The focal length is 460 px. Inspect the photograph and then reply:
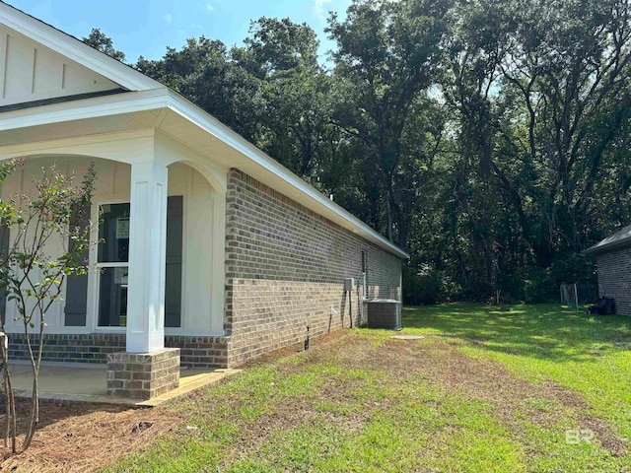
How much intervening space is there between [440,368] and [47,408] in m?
5.04

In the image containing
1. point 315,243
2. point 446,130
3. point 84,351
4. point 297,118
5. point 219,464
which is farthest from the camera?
point 446,130

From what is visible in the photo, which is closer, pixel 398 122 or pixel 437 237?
pixel 398 122

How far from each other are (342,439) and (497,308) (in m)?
21.0

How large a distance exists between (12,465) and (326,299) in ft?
27.8

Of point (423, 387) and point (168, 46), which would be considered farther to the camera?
point (168, 46)

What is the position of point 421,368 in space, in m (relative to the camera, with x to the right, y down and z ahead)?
(1.56, 1.94, 6.77)

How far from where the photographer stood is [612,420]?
14.3ft

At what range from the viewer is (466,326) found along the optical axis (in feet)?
46.5

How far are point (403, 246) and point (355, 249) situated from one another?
15034mm

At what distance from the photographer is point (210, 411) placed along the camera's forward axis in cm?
446

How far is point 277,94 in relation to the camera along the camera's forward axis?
25.7m

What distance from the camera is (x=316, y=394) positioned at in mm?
5129

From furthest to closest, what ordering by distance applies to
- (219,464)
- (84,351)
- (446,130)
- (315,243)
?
(446,130) > (315,243) > (84,351) > (219,464)

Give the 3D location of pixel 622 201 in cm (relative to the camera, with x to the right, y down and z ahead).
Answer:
(1757, -200, 2627)

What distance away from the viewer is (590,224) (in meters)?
27.2

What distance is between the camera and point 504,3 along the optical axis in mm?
24391

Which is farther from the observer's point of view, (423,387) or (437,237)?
(437,237)

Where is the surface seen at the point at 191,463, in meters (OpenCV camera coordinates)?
(-0.88, 1.62, 3.27)

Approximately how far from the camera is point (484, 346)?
31.0ft

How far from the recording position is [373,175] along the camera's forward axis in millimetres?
28844

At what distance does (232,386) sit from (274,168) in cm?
344

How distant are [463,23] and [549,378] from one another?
23.9m
